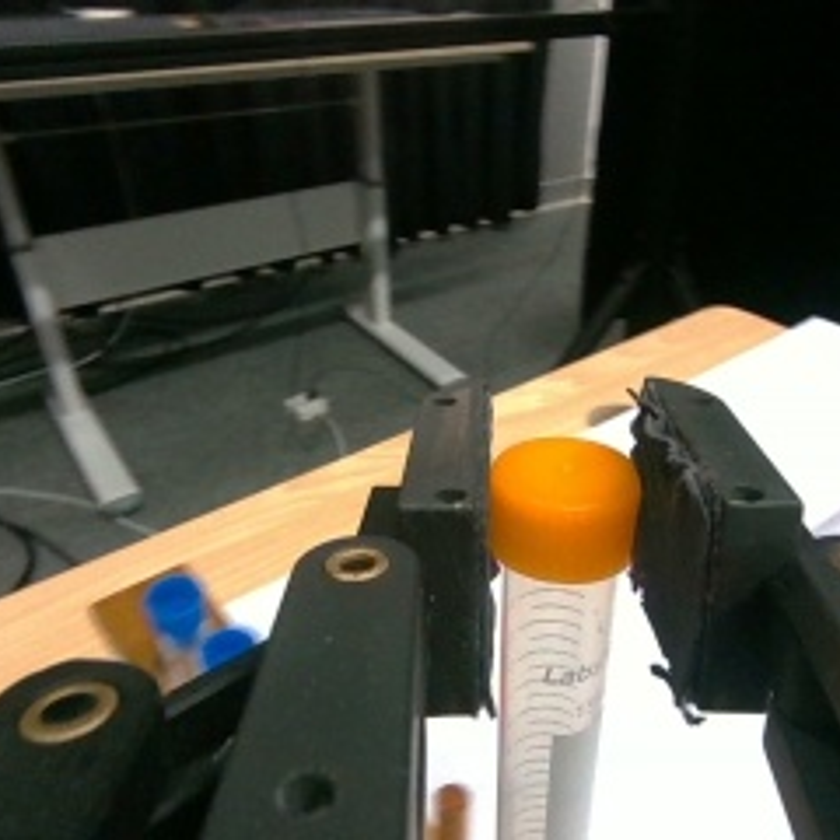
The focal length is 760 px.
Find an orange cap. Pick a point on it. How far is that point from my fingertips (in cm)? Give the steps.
Where the fingertips would meet: at (558, 471), depth ≈ 11.4 cm
Orange cap: at (558, 512), depth ≈ 8.6 cm
Forward = object depth - fingertip depth = 8.6 - 11.4 = -2.8 cm
Right of the fingertips ≈ -0.2 cm
Down from the fingertips ≈ 0.3 cm
Total distance = √(forward² + right² + down²) = √((-2.8)² + (-0.2)² + 0.3²) = 2.8 cm
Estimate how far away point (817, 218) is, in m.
1.29
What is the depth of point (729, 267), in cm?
151.7
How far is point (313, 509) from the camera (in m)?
0.48
